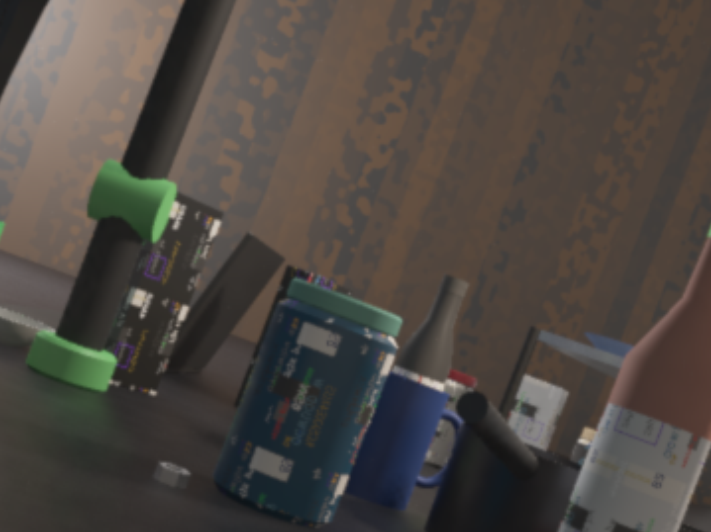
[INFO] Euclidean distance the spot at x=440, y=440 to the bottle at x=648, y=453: 82.5 cm
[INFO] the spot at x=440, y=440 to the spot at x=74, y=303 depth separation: 53.8 cm
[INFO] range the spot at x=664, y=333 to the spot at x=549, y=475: 15.5 cm
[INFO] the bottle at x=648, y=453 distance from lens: 78.4 cm
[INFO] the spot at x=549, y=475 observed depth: 89.3 cm
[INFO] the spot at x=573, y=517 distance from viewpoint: 80.5 cm
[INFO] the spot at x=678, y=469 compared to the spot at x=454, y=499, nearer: the spot at x=678, y=469
